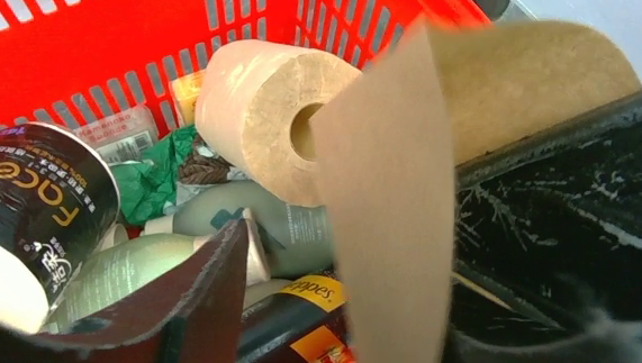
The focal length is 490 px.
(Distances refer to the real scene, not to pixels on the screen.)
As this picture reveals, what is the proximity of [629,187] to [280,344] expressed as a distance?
251mm

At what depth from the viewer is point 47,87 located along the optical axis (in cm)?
35.7

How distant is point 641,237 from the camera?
77mm

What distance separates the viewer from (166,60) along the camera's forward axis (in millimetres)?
410

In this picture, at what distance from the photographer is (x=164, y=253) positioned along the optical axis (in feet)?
1.117

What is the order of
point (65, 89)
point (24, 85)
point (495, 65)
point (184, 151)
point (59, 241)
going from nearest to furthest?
point (495, 65), point (59, 241), point (24, 85), point (65, 89), point (184, 151)

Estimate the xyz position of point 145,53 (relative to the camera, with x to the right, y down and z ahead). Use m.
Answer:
(-0.140, -0.103, 0.383)

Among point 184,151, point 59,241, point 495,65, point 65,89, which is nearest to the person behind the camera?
point 495,65

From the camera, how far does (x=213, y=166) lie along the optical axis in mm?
409

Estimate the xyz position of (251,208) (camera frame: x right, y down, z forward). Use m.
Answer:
(-0.056, 0.022, 0.393)

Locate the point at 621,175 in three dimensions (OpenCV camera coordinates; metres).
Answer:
(0.048, -0.001, 0.078)

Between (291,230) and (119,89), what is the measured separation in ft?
0.614

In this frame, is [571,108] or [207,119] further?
[207,119]

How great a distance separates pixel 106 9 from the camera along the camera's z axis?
332mm

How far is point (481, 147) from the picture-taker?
0.293 ft

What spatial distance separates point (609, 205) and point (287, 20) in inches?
15.11

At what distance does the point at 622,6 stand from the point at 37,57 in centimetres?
58.7

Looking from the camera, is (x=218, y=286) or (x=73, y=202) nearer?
(x=218, y=286)

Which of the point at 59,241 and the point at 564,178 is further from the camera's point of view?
the point at 59,241

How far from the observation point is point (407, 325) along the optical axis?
7.7 centimetres

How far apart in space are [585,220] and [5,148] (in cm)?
32.1

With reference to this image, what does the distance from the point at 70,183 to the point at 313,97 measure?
0.166 m

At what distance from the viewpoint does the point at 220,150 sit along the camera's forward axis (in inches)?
14.48
